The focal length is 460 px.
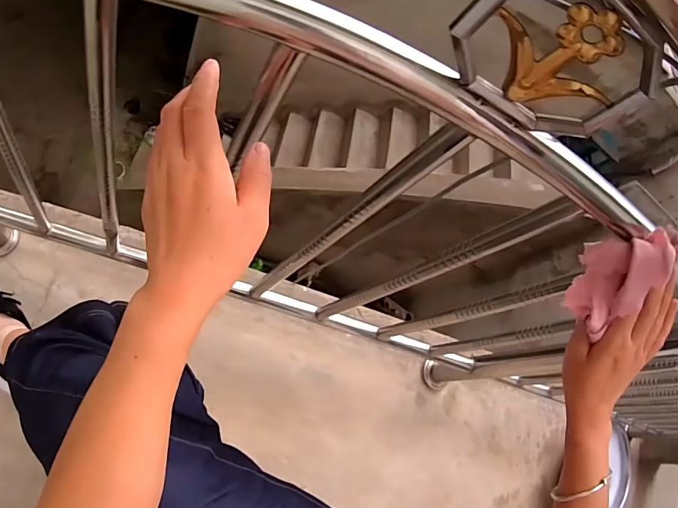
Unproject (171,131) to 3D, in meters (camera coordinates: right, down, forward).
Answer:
(-0.099, -0.077, 0.262)

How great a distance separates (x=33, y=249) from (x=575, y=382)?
0.94 meters

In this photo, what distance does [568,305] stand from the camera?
388 millimetres

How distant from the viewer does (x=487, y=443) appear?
43.79 inches

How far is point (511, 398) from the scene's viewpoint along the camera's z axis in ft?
3.85

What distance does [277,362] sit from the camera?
0.92m

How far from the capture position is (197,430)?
377 mm

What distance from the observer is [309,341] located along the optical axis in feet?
3.16

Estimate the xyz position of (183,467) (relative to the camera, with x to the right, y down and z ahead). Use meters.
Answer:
(-0.104, 0.146, 0.280)

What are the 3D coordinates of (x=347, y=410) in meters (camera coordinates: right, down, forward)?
(0.024, 0.335, 0.961)

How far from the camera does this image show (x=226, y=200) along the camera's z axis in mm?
258

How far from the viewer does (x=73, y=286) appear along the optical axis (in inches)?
30.61

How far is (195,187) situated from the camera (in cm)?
24.9
